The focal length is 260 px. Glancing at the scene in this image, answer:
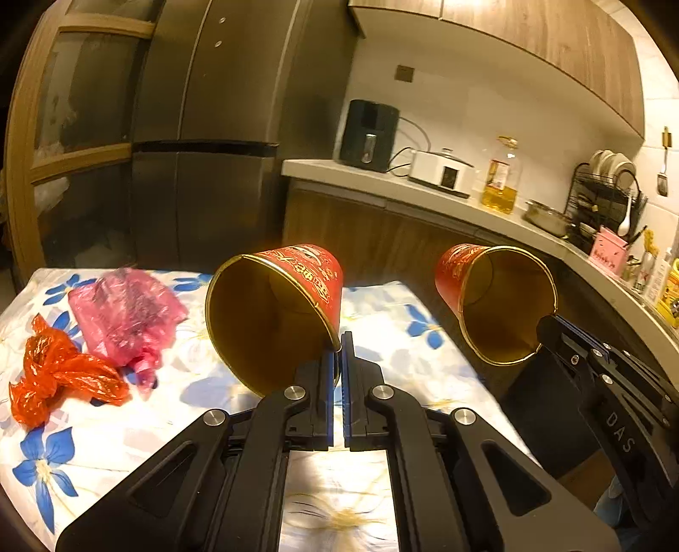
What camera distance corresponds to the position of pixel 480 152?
104.5 cm

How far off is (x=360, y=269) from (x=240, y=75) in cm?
72.9

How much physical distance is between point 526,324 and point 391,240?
67.8cm

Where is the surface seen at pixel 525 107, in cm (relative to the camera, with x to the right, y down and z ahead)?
(95.7, -86.8, 86.3)

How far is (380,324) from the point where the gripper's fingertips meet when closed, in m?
0.26

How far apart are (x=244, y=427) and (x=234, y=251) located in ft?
2.64

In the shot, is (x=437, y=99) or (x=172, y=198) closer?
(x=172, y=198)

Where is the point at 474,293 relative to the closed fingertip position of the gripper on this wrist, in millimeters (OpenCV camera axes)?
(104, -23, 49)

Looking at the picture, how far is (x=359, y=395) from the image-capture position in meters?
0.08

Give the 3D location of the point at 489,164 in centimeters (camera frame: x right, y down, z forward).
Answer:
(75.4, -56.4, 105.6)

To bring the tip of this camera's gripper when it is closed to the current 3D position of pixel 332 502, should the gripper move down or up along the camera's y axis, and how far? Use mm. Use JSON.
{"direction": "down", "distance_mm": 128}

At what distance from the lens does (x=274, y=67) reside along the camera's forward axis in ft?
1.73

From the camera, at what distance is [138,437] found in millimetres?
136

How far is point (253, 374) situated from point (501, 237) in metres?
0.82

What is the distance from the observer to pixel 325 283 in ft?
0.40

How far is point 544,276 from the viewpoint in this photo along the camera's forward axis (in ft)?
0.39

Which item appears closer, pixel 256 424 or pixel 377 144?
pixel 256 424

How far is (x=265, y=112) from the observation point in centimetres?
59.3

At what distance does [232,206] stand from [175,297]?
21.72 inches

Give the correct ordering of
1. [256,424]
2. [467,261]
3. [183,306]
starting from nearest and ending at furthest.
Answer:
[256,424] → [467,261] → [183,306]

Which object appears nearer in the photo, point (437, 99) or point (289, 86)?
point (289, 86)

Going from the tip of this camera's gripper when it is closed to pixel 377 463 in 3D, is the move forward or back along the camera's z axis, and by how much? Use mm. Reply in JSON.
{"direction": "forward", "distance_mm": 42}

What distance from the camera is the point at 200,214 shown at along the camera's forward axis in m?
0.78

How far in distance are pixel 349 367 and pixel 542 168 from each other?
1506 millimetres

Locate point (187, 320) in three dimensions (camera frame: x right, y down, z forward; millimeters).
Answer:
(-179, 51, 274)

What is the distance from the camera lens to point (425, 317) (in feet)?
1.36

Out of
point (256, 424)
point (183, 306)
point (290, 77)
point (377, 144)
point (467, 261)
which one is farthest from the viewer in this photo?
point (377, 144)
